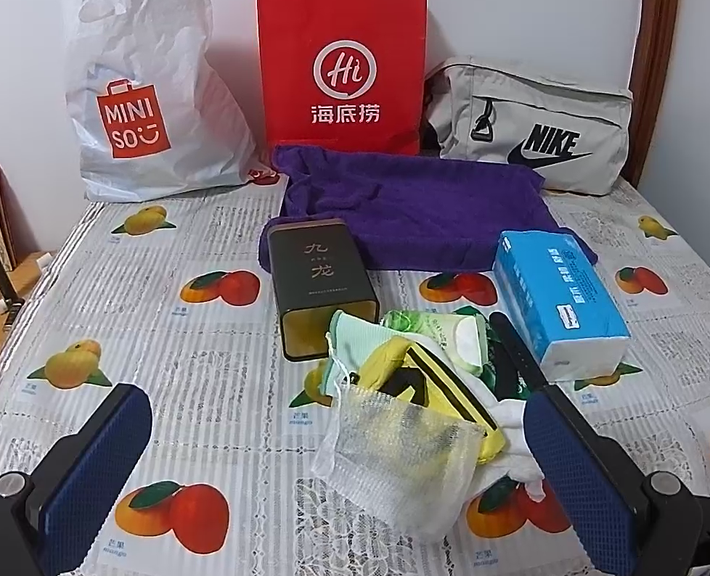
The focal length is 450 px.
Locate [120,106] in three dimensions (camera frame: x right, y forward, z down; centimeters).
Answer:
(-28.3, 45.4, -21.7)

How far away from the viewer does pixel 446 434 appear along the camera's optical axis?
0.880 ft

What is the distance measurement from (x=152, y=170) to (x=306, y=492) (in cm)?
44.2

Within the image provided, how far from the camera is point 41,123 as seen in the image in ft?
2.03

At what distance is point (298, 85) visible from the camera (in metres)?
0.56

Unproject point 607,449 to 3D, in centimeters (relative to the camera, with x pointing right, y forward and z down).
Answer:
(5.4, 8.0, 3.5)

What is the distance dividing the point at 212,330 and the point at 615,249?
0.52 metres

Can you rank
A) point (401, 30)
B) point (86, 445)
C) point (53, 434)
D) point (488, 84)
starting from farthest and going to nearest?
point (488, 84) → point (401, 30) → point (53, 434) → point (86, 445)

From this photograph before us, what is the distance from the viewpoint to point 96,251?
0.48 m

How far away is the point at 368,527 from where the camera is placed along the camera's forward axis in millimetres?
271

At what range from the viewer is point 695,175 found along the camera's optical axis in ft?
2.10

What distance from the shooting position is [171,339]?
0.39 meters

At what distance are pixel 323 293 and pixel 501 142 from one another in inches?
16.08

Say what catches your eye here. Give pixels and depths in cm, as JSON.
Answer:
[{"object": "white plastic bag", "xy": [144, 83], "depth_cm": 44.0}, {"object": "blue tissue pack", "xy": [561, 302], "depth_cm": 36.3}, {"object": "red paper bag", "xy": [343, 62], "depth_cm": 54.4}, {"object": "dark tin", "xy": [321, 282], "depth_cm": 36.6}, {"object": "yellow case", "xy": [423, 380], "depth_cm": 28.5}, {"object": "purple towel", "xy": [412, 207], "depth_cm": 57.2}]

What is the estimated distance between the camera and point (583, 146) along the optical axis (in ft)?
1.98

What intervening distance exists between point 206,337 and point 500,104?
50.9cm

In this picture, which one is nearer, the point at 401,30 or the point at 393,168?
the point at 401,30

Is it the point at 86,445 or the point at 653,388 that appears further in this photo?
the point at 653,388
